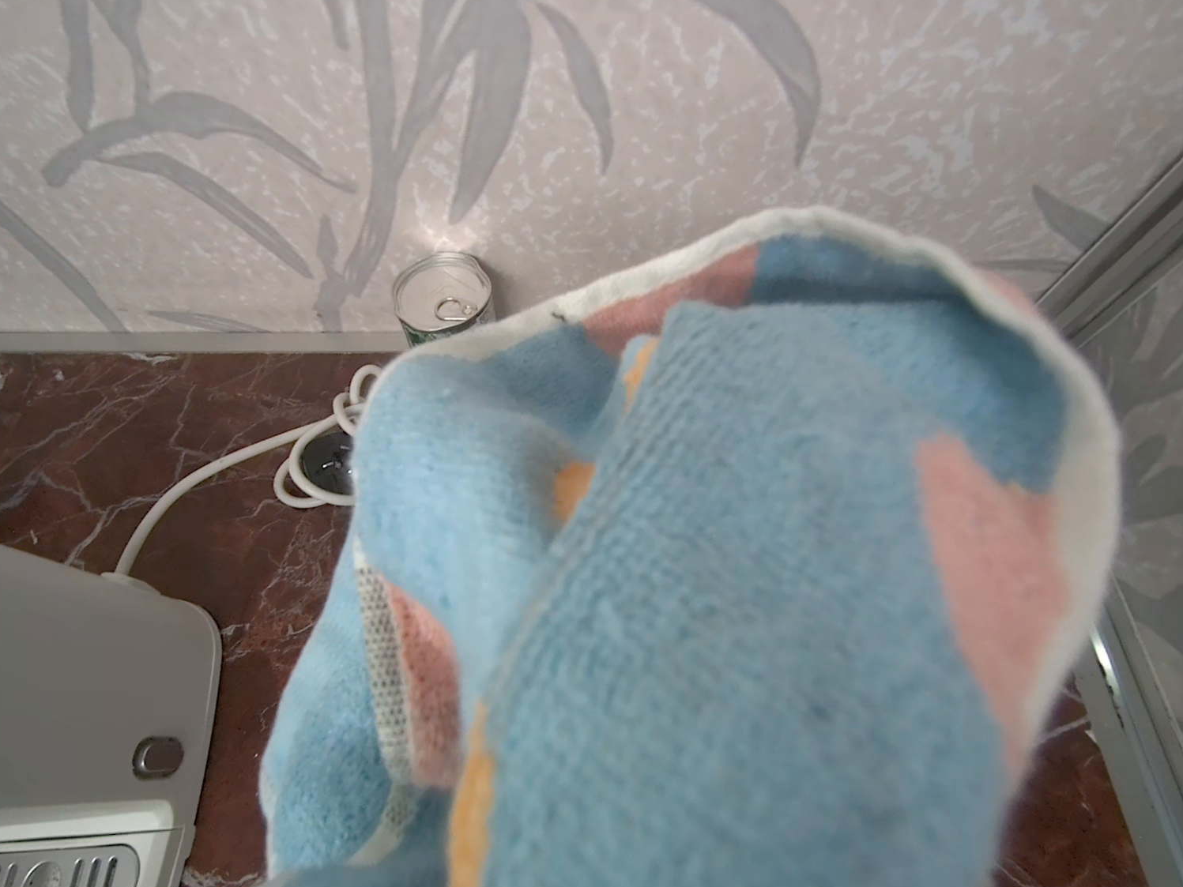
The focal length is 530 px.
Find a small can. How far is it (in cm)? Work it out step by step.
Location: (443, 290)
Edge pixels: (394, 309), (488, 279)
Apparent size = √((488 − 394)² + (309 − 279)²) = 99 px
Actual size ≈ 7.3 cm
Depth = focal length × actual size ÷ apparent size = 530 × 7.3 ÷ 99 = 39.1 cm
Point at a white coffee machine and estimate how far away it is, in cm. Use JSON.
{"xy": [22, 682], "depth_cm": 23.1}
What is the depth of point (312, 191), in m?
0.38
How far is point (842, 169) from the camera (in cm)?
35.3
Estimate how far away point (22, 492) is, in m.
0.41
